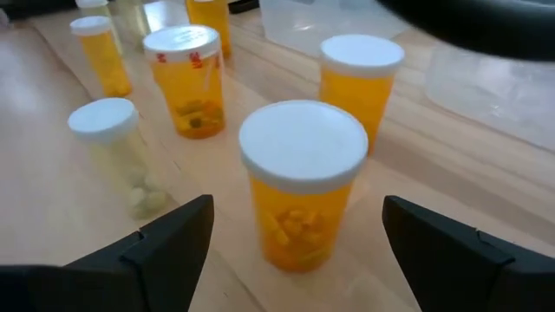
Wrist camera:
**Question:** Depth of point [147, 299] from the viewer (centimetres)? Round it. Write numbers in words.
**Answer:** Six centimetres

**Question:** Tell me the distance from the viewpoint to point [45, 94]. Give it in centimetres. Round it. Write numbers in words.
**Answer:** Twenty-six centimetres

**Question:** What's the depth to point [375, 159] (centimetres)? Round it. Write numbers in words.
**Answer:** Eighteen centimetres

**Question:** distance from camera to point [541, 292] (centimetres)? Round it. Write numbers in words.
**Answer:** Five centimetres

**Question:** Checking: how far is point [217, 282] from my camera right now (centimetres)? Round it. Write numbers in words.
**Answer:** Thirteen centimetres

